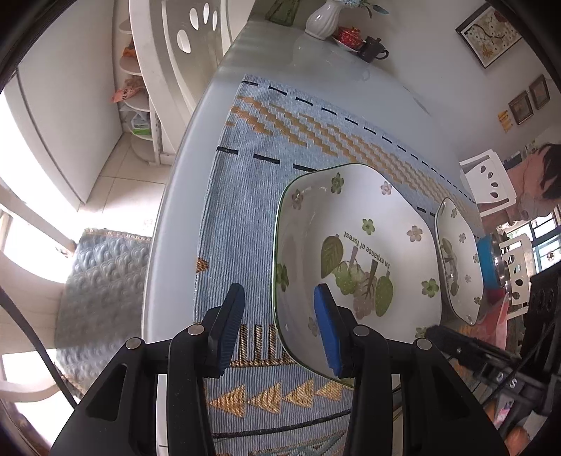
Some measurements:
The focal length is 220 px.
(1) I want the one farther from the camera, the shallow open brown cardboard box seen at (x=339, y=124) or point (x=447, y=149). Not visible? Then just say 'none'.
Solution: none
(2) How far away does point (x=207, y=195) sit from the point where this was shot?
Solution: 157 mm
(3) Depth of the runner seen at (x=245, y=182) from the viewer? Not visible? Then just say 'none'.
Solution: 174 mm
